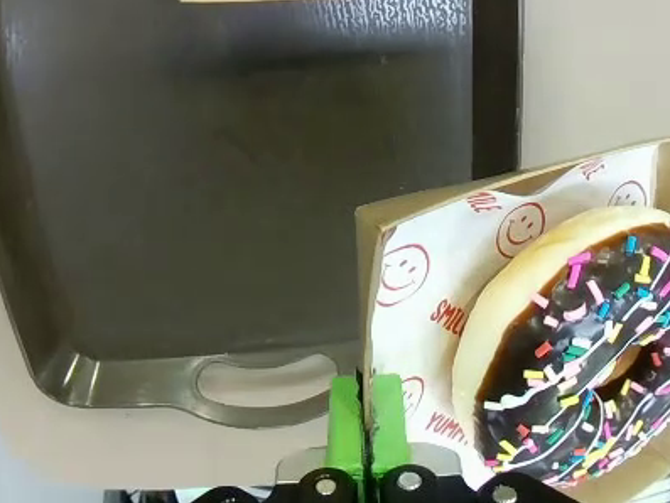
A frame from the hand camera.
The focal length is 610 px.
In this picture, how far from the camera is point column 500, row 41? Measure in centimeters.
28.1 cm

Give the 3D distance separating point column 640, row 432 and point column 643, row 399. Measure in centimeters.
1.4 cm

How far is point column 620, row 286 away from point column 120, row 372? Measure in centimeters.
30.5 cm

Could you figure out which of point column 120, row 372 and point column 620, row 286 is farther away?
point column 120, row 372

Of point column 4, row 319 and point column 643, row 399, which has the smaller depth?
point column 643, row 399

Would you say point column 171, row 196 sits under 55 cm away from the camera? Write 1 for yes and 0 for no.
1

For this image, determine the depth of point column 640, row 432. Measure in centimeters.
17.0 cm

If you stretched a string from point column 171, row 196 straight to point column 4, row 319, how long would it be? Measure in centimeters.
14.8 cm

